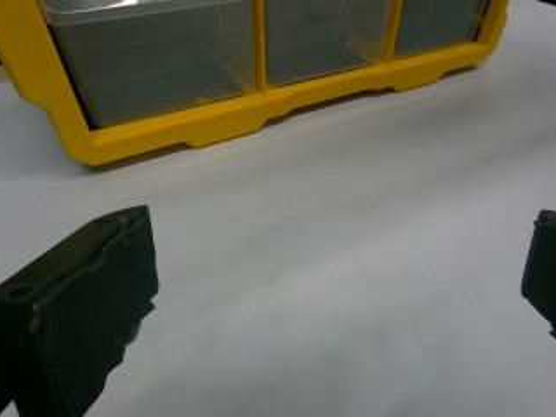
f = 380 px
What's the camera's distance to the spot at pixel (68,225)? 8.5 in
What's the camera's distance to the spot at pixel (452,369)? 6.1 in
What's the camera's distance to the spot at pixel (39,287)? 2.4 in
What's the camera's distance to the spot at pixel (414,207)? 9.0 in
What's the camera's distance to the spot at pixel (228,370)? 6.2 in
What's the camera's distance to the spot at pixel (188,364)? 6.3 in
